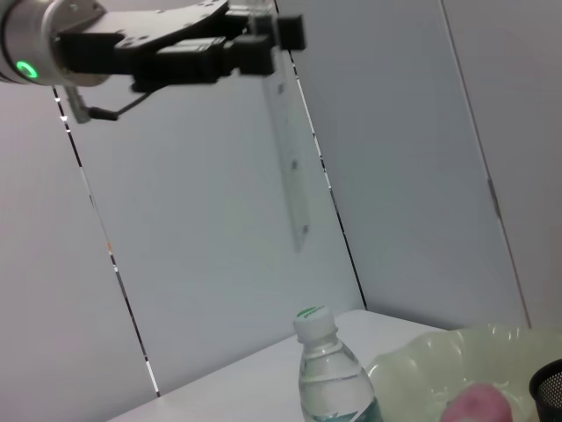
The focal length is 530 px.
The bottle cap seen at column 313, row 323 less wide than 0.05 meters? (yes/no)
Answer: yes
